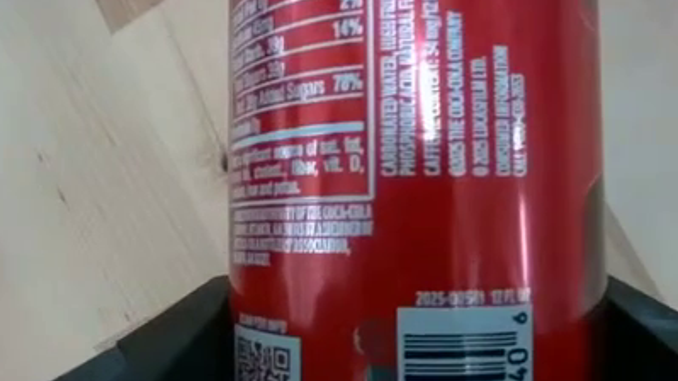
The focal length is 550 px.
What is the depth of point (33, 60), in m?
0.15
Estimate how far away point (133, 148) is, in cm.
14.8
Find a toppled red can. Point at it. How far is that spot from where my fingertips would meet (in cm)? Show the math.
Where the fingertips would meet: at (390, 305), depth ≈ 10.9 cm
Toppled red can: at (415, 155), depth ≈ 6.8 cm
Ahead = object depth - fingertip depth = 6.8 - 10.9 = -4.1 cm
Right of the fingertips ≈ -0.1 cm
Down from the fingertips ≈ -2.5 cm
Straight-line distance = sqrt(ahead^2 + right^2 + down^2) = sqrt((-4.1)^2 + (-0.1)^2 + (-2.5)^2) = 4.8 cm
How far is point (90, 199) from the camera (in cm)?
14.9
